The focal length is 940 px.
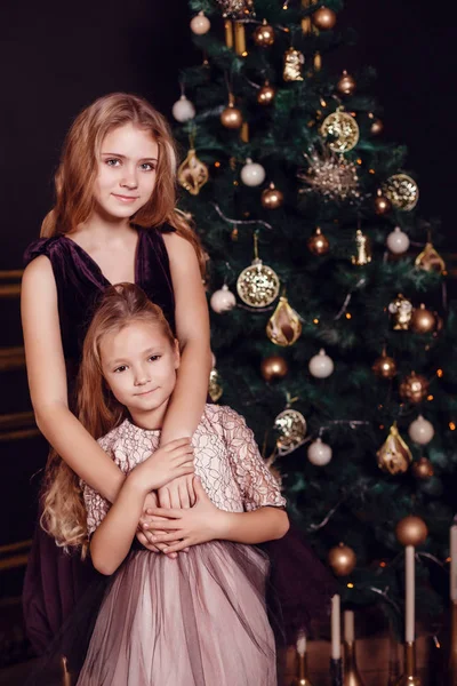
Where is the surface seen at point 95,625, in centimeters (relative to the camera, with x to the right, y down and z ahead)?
(-25, 52, 174)

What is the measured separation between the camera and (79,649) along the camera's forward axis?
1.78 meters

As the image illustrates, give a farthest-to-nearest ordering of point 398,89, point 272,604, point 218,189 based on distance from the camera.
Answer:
point 398,89 → point 218,189 → point 272,604

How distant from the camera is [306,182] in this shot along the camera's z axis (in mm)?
2748

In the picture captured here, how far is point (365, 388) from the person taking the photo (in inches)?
116

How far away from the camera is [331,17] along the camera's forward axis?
2736 millimetres

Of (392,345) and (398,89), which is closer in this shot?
(392,345)

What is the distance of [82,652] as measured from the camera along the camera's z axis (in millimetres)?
1774

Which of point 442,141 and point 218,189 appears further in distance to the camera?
point 442,141

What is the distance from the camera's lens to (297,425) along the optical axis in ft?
9.20

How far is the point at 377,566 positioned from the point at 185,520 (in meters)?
1.47

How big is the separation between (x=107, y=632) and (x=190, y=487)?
0.97 feet

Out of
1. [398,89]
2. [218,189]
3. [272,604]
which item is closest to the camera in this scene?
[272,604]

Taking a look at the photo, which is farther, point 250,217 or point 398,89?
point 398,89

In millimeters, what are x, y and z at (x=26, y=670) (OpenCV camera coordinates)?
(-649, 1053, 3031)

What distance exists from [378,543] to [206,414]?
5.05 feet

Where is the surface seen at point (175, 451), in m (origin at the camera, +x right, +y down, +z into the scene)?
(-0.10, 0.20, 1.71)

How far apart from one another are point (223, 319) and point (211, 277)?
14cm

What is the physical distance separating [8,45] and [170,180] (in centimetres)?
142

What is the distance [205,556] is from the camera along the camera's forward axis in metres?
1.71

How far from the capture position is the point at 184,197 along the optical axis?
2.77 metres

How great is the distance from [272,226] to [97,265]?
39.1 inches

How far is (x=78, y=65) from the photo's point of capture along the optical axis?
3234 millimetres
